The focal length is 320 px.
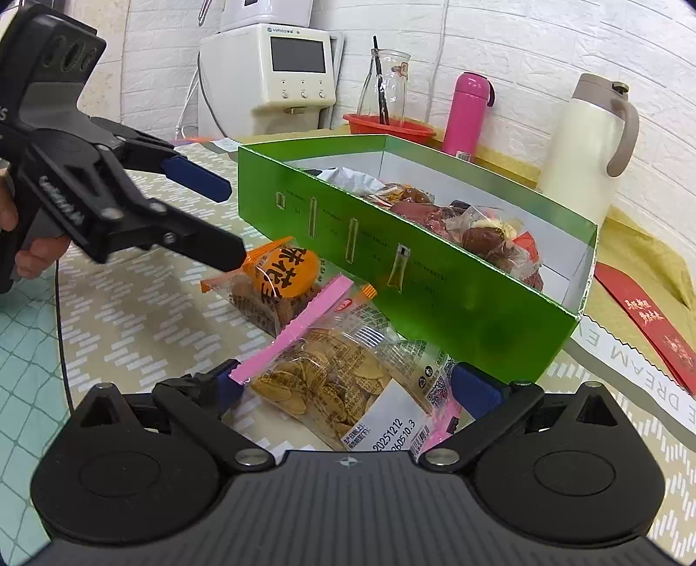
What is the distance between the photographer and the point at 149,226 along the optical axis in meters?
0.108

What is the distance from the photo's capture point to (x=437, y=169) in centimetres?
35.1

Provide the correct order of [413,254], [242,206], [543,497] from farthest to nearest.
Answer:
[242,206] → [413,254] → [543,497]

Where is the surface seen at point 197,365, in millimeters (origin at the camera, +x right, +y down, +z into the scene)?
(-80, 44, 154)

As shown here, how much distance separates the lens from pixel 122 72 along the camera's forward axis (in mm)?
682

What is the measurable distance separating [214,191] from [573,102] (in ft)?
1.633

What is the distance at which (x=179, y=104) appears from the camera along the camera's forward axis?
0.903 m

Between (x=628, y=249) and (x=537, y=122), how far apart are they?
0.921 ft

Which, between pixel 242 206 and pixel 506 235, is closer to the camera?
pixel 506 235

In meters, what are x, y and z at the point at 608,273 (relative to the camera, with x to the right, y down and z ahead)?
(0.339, -0.013, 0.325)

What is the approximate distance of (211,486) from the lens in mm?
45

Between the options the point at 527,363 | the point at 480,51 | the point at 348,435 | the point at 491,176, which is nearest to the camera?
the point at 348,435

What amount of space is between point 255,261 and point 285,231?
0.084m

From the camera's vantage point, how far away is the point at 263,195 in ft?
0.806

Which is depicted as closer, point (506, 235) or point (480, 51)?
point (506, 235)

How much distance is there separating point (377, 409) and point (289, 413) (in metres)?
0.043

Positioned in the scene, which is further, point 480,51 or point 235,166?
point 480,51

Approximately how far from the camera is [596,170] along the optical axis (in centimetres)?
34.4

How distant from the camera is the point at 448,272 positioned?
0.153 meters

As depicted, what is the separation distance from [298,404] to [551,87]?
0.634m

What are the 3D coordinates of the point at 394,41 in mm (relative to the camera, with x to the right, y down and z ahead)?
(105, -569, 605)

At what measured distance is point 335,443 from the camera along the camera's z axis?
0.113 meters

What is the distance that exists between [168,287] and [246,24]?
0.804 m
